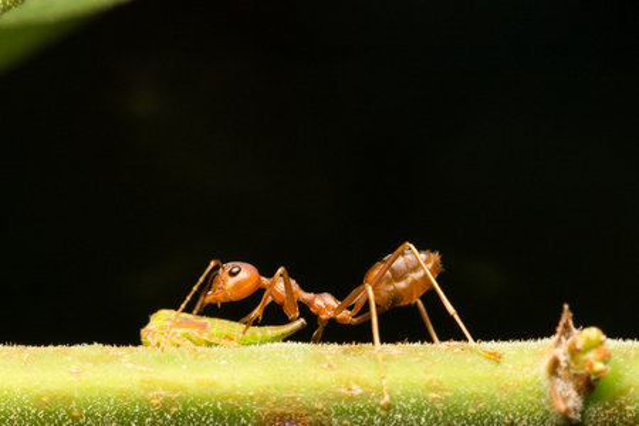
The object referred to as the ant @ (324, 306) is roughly 11 millimeters long.
